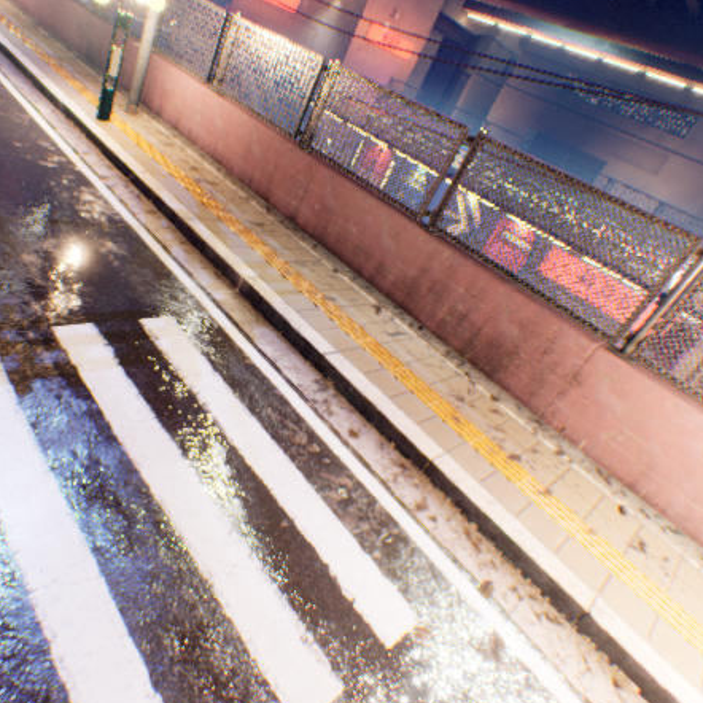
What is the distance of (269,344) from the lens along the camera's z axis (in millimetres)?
5003

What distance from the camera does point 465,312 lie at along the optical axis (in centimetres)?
611

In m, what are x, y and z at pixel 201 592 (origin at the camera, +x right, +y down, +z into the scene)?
(-0.82, 1.28, 2.74)

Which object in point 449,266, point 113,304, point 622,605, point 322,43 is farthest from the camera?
point 322,43

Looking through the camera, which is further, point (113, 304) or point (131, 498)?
point (113, 304)

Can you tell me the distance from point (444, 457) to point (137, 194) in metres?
5.21

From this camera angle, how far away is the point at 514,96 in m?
47.9

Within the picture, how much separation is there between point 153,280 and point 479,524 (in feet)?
12.2

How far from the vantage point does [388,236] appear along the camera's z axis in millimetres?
6593

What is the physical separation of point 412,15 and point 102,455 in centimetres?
3511

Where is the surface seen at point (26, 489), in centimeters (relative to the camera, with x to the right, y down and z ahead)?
(-181, 76, 268)

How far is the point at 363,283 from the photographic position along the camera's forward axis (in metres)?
6.83

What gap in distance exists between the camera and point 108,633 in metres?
2.36

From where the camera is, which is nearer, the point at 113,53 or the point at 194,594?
the point at 194,594

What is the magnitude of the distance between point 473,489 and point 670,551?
76.7 inches

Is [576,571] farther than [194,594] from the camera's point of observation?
Yes

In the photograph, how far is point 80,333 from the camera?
12.7 feet

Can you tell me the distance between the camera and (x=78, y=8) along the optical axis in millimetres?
11005

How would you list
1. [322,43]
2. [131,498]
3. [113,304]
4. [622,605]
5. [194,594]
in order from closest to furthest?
[194,594] → [131,498] → [622,605] → [113,304] → [322,43]

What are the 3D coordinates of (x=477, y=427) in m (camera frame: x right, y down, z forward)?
(1.17, 0.70, 5.11)

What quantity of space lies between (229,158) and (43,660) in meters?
7.75

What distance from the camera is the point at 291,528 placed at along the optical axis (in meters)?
3.36

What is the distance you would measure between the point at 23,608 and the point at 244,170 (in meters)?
7.21
